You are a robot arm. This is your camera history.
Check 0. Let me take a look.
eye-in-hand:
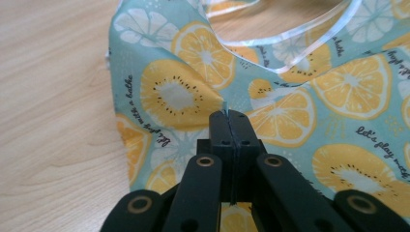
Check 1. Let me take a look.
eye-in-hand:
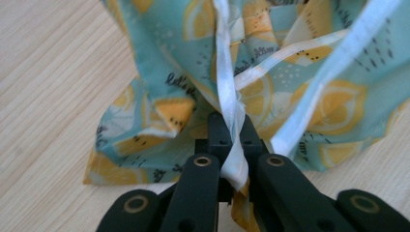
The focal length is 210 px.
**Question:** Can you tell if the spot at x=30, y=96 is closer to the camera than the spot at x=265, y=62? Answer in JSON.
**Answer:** {"result": false}

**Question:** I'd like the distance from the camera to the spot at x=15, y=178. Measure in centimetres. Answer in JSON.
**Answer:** {"result_cm": 13.8}

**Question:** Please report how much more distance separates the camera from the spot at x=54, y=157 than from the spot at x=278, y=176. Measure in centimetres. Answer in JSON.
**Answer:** {"result_cm": 7.6}

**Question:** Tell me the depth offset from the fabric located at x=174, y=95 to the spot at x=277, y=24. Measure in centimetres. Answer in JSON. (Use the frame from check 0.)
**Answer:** {"result_cm": 10.8}

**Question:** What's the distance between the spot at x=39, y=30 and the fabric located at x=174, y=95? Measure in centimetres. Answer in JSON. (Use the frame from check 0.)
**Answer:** {"result_cm": 19.3}

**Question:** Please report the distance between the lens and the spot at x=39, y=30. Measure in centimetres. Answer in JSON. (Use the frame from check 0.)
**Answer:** {"result_cm": 21.7}

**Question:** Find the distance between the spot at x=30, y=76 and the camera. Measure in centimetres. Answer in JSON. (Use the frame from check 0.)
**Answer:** {"result_cm": 19.5}

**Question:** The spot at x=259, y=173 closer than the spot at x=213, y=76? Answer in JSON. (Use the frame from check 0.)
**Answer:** {"result": true}

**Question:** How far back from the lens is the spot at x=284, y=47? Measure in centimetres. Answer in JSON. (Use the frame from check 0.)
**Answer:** {"result_cm": 21.6}

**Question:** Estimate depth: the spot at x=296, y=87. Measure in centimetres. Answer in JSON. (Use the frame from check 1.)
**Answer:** {"result_cm": 10.6}

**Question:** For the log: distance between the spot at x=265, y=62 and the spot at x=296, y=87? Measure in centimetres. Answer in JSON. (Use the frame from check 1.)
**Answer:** {"result_cm": 2.1}

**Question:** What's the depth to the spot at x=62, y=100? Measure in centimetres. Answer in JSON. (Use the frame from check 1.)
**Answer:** {"result_cm": 15.1}

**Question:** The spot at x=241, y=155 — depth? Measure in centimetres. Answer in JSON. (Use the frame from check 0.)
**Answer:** {"result_cm": 8.1}

